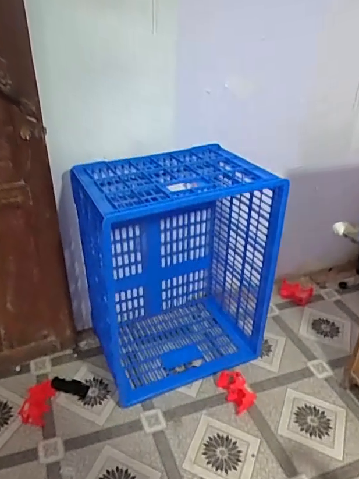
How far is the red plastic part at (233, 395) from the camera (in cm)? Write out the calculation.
Edges: (222, 371), (249, 408)
True span ≈ 17.6 cm
Apparent span = √((249 - 222)² + (408 - 371)²) = 46 px
Focal length ≈ 410 px
Distance = focal length × true span / apparent span = 410 × 17.6 / 46 = 156.9 cm
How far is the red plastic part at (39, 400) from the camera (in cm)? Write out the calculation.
Edges: (47, 379), (28, 424)
True span ≈ 18.1 cm
Apparent span = √((47 - 28)² + (424 - 379)²) = 49 px
Distance = focal length × true span / apparent span = 410 × 18.1 / 49 = 151.4 cm
